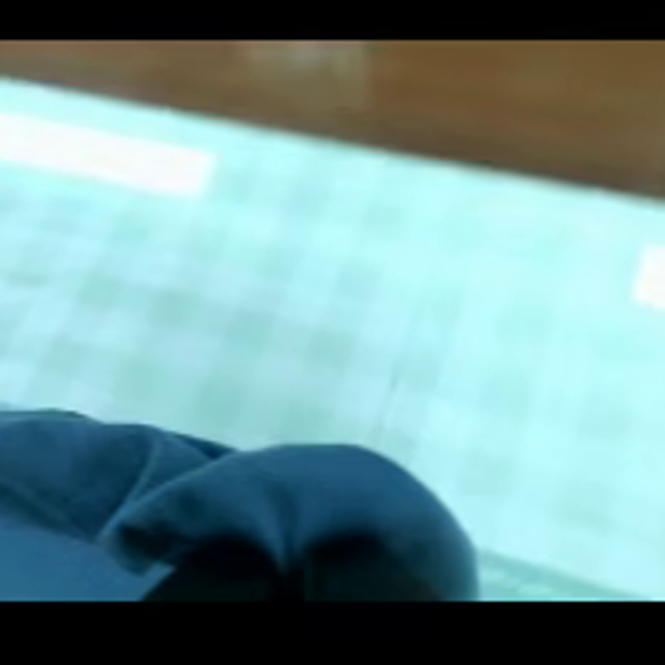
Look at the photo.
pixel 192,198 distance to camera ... 798 millimeters
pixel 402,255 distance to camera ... 751 millimeters
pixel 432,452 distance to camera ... 644 millimeters
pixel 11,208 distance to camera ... 799 millimeters
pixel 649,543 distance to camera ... 597 millimeters
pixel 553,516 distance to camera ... 611 millimeters
